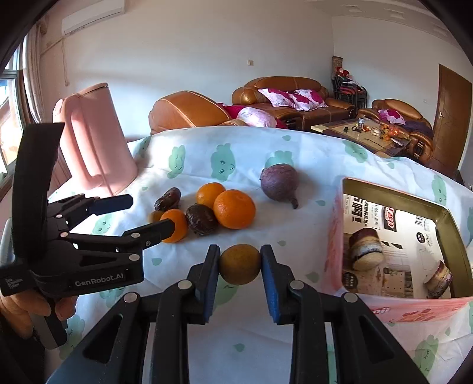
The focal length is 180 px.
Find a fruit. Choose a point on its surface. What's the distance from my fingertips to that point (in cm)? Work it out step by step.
Where the fingertips would meet: pixel (239, 253), depth ≈ 12.9 cm
Fruit: pixel (233, 208), depth ≈ 19.1 cm
Ahead = object depth - fingertip depth = 19.1 - 12.9 = 6.2 cm
Right of the fingertips ≈ -0.6 cm
Down from the fingertips ≈ -3.1 cm
Total distance = √(ahead² + right² + down²) = √(6.2² + (-0.6)² + (-3.1)²) = 7.0 cm
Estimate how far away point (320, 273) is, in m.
0.154
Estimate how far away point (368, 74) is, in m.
2.396
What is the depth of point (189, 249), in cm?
19.1
